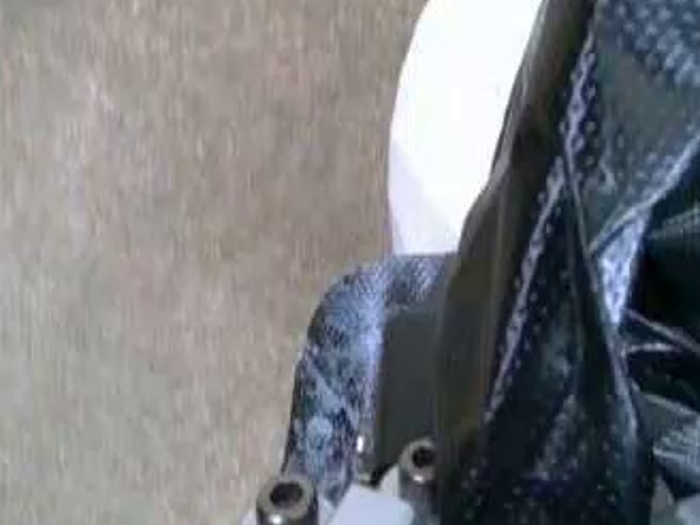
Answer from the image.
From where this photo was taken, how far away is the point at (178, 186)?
0.393 metres
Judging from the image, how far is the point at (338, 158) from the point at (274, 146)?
0.040 metres
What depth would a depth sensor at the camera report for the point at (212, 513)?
0.379 metres
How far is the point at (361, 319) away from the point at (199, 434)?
0.271 metres
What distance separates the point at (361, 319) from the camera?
0.132 metres
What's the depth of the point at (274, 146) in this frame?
0.414 metres
